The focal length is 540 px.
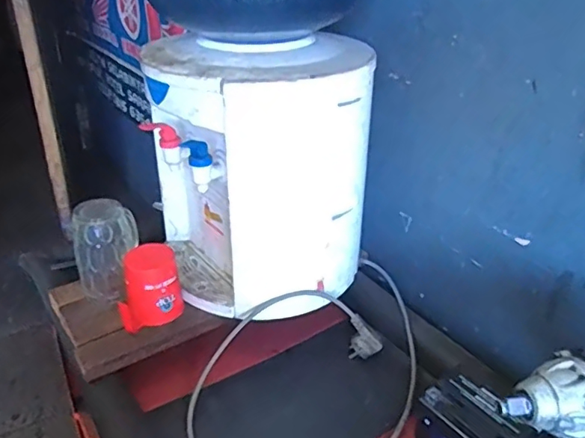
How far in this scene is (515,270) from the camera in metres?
0.635

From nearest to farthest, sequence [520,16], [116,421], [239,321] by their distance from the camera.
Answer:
[520,16]
[116,421]
[239,321]

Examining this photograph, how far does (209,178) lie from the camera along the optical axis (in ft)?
2.151

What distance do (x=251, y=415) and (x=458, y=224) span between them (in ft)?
1.154

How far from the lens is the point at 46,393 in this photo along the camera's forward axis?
109.0cm

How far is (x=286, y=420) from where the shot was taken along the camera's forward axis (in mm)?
662

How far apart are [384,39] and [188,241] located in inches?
16.20

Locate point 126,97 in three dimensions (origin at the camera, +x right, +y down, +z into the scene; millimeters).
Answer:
(-522, -381, 1689)

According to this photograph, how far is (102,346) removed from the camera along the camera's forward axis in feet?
2.185

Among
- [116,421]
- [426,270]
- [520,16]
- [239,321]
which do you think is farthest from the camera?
[426,270]

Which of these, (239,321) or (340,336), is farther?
(340,336)

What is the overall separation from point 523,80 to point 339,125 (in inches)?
7.81

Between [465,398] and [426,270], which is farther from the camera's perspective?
[426,270]

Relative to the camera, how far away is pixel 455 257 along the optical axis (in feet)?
2.317

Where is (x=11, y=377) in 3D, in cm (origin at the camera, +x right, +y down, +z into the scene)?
(-59.6, 33.6, 114.4)

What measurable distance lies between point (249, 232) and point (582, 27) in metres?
0.406

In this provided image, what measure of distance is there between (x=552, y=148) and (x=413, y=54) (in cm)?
21.6

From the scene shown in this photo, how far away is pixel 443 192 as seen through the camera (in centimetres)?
68.4

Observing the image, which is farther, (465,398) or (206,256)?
(206,256)

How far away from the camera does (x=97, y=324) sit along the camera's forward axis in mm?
695

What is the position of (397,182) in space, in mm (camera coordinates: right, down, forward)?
(147, -52, 752)

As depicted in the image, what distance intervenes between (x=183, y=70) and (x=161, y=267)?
0.792 feet

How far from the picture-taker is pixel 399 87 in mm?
709
